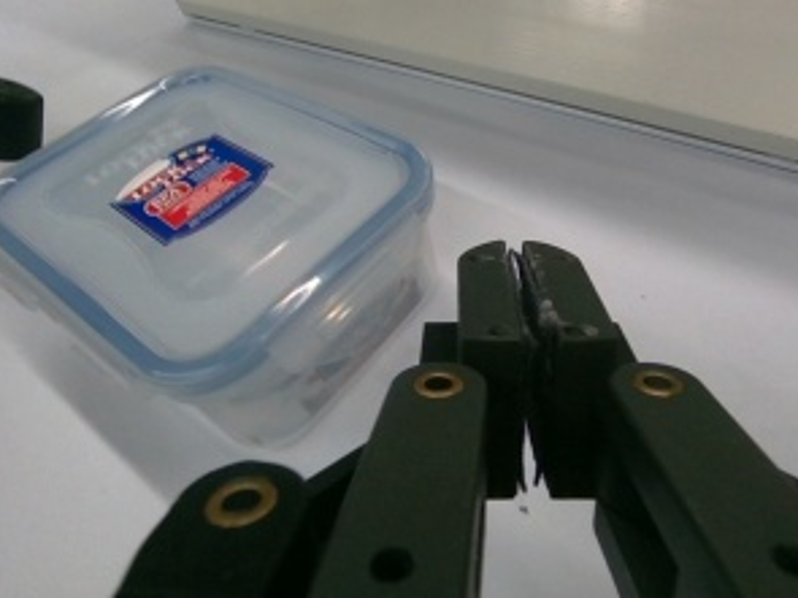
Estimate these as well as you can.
<question>how wide would u say the container is
(in meters)</question>
<answer>0.121 metres</answer>
